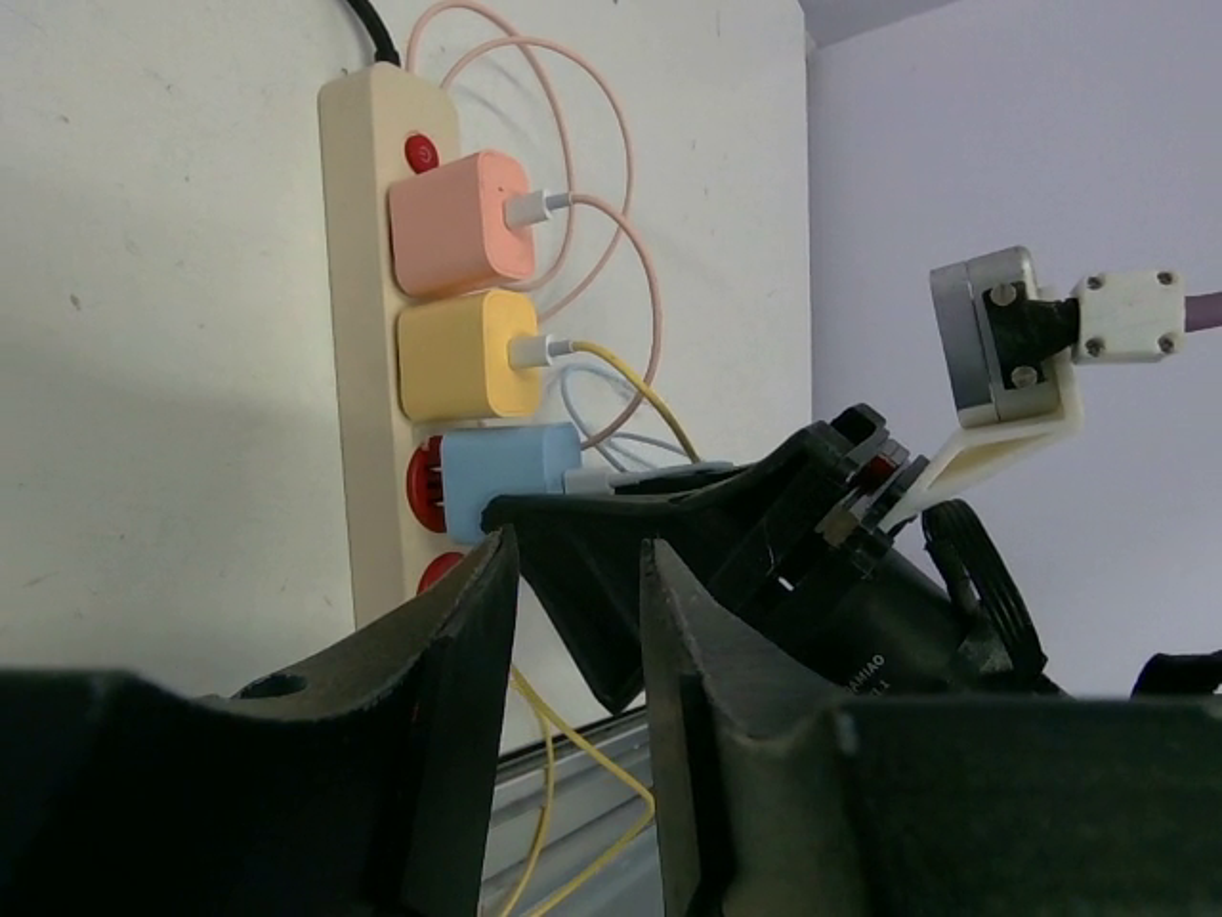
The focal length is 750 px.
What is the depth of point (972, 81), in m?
0.806
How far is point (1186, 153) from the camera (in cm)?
69.7
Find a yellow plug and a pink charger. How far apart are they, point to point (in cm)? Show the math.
Yellow plug: pixel (455, 373), depth ~ 25.1 cm
Pink charger: pixel (455, 247), depth ~ 25.1 cm
Gap in the image plane ~ 4.3 cm
Depth gap = 25.1 - 25.1 = 0.0 cm
Straight-line distance = sqrt(gap in the image plane**2 + depth gap**2) = sqrt(4.3**2 + 0.0**2) = 4.3 cm
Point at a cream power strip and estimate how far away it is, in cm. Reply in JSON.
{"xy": [375, 109], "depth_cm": 26.7}
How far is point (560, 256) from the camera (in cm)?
40.9
